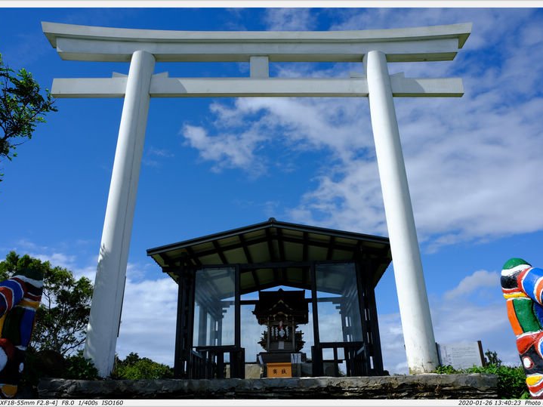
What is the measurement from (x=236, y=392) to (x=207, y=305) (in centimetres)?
547

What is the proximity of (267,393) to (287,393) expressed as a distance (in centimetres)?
25

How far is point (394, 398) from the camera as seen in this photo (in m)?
5.40

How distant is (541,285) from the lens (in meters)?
4.90

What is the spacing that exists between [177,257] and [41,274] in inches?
202

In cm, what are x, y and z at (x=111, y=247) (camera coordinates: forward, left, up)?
(684, 253, -69)

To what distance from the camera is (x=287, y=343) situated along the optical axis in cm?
1211

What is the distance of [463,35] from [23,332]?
916 centimetres

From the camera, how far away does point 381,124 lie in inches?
307

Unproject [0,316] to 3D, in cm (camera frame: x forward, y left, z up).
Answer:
(501, 314, -130)

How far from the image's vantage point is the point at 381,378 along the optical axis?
5529mm

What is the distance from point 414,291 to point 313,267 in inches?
159

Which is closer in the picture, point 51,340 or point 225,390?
point 225,390

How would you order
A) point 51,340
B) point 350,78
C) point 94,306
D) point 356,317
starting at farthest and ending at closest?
point 51,340 → point 356,317 → point 350,78 → point 94,306

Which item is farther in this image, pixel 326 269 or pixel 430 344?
pixel 326 269

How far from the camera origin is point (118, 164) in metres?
7.37

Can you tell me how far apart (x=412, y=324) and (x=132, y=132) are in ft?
18.4

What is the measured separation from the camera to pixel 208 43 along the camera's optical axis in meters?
8.69

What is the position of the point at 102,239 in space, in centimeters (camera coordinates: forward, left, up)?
(696, 272, -58)

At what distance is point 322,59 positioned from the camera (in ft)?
29.0

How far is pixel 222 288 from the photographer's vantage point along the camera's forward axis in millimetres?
10813

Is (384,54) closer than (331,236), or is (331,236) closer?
(384,54)

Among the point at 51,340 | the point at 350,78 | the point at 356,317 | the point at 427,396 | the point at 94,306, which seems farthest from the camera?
the point at 51,340
